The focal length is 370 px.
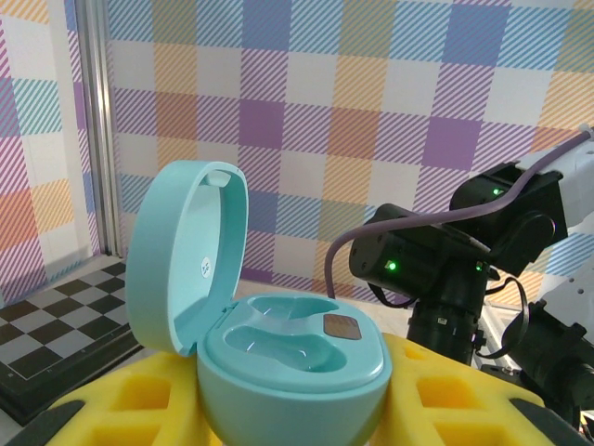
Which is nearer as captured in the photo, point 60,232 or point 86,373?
point 86,373

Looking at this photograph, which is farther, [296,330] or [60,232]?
[60,232]

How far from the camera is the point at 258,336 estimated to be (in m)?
0.075

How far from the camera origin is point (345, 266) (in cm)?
76.0

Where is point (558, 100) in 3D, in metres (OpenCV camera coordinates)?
(0.442, -0.205, 0.598)

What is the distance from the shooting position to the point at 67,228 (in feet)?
2.367

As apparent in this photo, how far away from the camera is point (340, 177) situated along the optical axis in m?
0.705

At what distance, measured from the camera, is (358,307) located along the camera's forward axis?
2.177ft

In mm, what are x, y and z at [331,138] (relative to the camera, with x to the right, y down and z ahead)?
(75, -160, 686)

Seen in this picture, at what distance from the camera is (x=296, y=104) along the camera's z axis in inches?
26.75

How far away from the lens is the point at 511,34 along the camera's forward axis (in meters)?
0.582

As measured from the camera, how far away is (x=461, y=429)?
0.055 meters

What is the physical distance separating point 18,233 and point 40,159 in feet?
0.442

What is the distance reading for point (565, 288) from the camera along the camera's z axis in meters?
0.384

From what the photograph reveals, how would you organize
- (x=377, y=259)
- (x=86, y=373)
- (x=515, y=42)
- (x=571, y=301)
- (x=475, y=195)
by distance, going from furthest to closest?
(x=515, y=42) → (x=86, y=373) → (x=571, y=301) → (x=475, y=195) → (x=377, y=259)

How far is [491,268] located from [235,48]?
22.66 inches

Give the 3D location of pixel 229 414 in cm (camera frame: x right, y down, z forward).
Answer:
(-1.0, 3.2, 6.0)

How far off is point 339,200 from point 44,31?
59.3 cm

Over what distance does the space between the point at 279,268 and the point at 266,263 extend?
3.1 centimetres

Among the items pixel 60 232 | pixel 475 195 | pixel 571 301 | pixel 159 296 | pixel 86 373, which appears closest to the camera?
pixel 159 296

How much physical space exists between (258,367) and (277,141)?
0.673 m

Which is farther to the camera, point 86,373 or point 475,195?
point 86,373

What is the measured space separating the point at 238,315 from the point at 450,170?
2.189 feet
